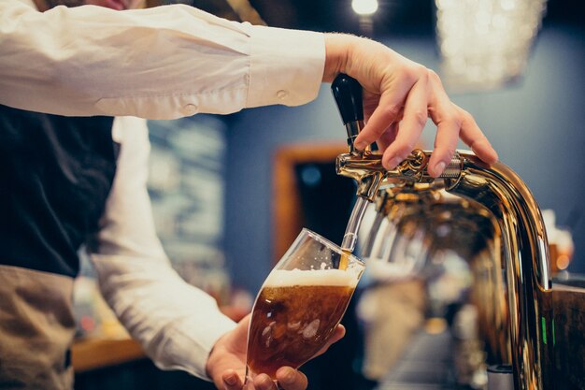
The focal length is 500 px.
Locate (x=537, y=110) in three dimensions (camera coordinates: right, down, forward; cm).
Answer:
(181, -62, 370)

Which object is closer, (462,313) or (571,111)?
(571,111)

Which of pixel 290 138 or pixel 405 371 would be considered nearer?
pixel 405 371

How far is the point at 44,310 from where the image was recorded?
1.10 meters

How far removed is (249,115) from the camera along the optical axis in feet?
15.7

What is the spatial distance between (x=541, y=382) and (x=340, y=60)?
0.47 m

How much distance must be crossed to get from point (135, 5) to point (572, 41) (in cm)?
364

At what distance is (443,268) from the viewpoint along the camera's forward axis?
7.20 meters

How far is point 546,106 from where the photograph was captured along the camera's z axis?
3.69 m

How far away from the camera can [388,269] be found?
417cm

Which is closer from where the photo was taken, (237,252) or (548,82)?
(548,82)

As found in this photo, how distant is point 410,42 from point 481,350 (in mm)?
2339

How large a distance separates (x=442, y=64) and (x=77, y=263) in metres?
3.12

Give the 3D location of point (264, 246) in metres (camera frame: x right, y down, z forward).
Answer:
(-0.26, 0.48, 4.68)

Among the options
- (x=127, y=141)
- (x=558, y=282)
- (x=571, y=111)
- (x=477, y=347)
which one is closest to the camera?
(x=558, y=282)

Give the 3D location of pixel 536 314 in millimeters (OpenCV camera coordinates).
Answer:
(303, 148, 622)

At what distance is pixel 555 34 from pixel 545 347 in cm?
373

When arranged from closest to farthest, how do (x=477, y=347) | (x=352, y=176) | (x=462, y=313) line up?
(x=352, y=176)
(x=477, y=347)
(x=462, y=313)

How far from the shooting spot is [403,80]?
0.60 m

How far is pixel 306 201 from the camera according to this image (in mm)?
4957

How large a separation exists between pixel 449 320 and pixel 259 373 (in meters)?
4.64

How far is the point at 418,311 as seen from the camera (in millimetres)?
5977

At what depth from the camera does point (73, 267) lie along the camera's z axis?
117 centimetres
